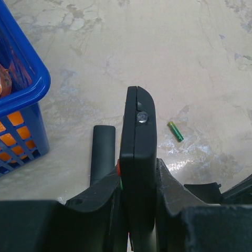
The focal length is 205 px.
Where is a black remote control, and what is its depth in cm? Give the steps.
Position in the image: (103, 152)
Edge pixels: (91, 155), (114, 156)
Size in pixels = √((114 − 91)² + (156 − 155)²) = 23 px
True size ≈ 3.7 cm
Depth = focal length × true size ÷ size in pixels = 205 × 3.7 ÷ 23 = 33.0 cm
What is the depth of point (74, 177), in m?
0.322
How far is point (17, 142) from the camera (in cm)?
22.5
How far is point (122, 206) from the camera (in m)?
0.084
